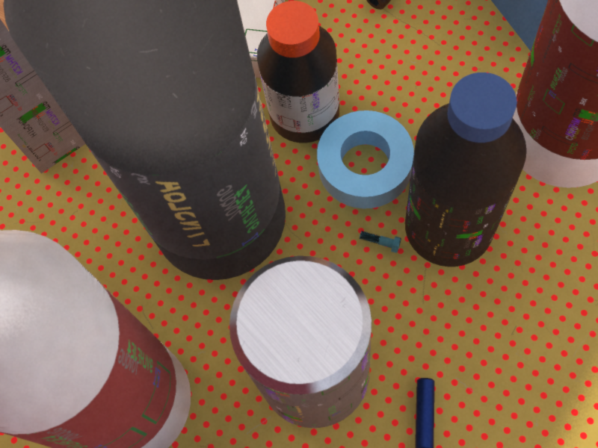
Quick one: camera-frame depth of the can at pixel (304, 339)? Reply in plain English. Somewhere near 35.5 centimetres.
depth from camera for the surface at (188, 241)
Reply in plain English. About 43.4 centimetres.
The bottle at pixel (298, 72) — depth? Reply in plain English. Close to 45.9 centimetres.
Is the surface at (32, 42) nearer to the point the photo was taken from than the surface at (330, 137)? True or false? true
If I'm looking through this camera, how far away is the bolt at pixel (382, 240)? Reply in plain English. It's about 49.2 centimetres away.
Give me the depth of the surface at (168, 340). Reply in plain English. About 48.6 centimetres from the camera.
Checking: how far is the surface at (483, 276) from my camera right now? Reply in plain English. It's about 48.6 centimetres away.
